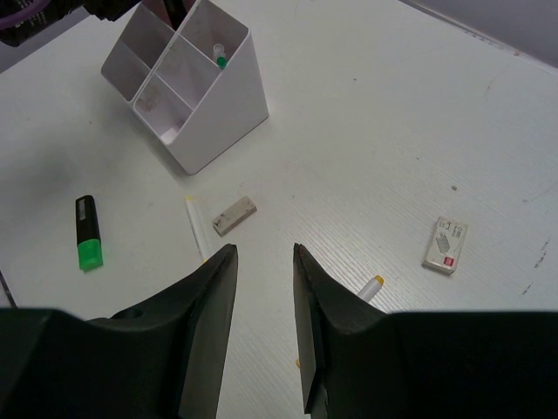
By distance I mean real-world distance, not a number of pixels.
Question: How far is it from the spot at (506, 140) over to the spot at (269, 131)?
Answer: Straight line: 29.5 centimeters.

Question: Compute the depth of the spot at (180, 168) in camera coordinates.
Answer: Close to 46.7 centimeters.

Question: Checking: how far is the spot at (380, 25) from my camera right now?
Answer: Roughly 52.2 centimeters from the viewpoint.

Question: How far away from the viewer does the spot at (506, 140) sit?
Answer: The camera is 41.0 centimeters from the spot at (506, 140).

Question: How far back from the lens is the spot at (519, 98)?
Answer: Depth: 43.1 centimeters.

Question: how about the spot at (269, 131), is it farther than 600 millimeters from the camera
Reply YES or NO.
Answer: NO.

